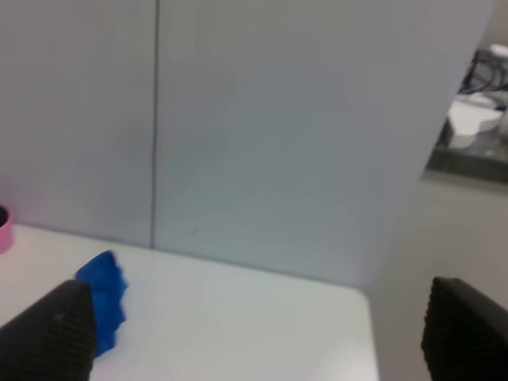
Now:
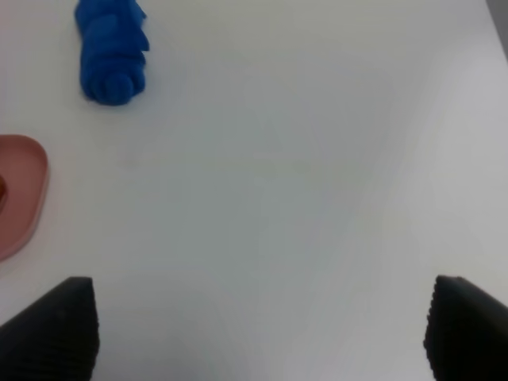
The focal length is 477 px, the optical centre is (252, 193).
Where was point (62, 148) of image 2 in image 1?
out of view
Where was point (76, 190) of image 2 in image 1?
out of view
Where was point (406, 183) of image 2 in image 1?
out of view
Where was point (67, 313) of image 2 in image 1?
on the gripper
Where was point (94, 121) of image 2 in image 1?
hidden
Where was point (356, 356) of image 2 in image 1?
out of view
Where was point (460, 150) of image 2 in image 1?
out of view
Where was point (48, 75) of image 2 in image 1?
hidden
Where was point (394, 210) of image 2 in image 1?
out of view
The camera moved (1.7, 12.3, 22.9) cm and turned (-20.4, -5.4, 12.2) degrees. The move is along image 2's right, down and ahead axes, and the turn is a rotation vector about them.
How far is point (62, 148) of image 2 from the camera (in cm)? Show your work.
Same point in image 1: out of view, so can't triangulate
Depth ~ 47.9 cm
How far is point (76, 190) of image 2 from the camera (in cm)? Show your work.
Same point in image 1: out of view, so can't triangulate
Depth ~ 44.2 cm
